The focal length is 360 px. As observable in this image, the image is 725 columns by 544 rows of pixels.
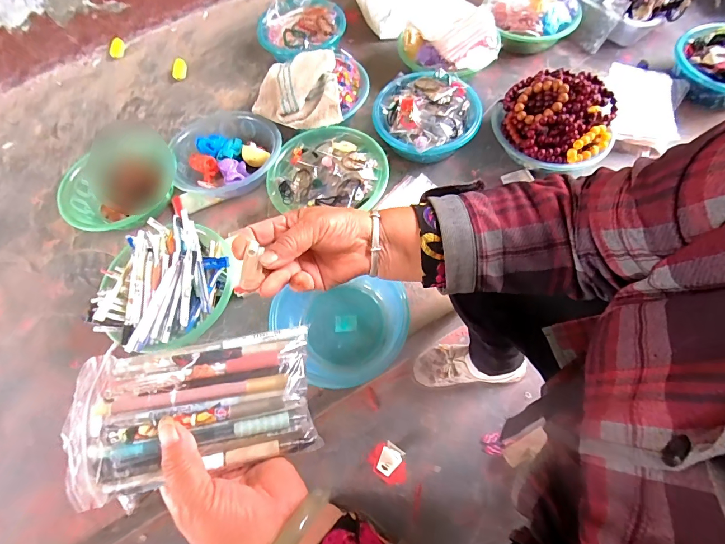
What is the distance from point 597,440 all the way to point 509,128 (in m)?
0.644

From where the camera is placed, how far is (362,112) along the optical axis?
2.894ft

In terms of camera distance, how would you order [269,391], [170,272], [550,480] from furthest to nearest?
[170,272]
[550,480]
[269,391]

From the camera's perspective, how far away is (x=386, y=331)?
62.9 centimetres

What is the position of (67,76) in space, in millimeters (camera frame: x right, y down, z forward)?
(-869, -576, 1076)

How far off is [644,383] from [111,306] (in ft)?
2.339

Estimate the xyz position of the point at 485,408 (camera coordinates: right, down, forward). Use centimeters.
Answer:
(26.1, 28.8, 75.2)

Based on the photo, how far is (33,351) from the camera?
0.695 metres

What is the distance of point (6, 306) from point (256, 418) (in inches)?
31.41

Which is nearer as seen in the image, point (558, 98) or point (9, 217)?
point (558, 98)

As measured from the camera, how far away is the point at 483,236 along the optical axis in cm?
31.7

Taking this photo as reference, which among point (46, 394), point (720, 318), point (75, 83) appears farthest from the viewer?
point (75, 83)

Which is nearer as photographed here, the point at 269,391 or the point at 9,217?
the point at 269,391

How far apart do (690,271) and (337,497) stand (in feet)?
2.307

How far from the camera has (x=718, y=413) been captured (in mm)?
180

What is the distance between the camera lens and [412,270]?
33.7 cm

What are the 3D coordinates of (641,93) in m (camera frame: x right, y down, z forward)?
(0.613, -0.392, 0.756)

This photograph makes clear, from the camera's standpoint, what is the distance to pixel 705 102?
0.790m

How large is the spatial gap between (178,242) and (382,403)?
508 mm

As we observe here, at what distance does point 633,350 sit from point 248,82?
1016 mm

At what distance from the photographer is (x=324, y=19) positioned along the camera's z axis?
89.3cm

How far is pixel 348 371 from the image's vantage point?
612 millimetres

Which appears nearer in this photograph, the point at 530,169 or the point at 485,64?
the point at 530,169
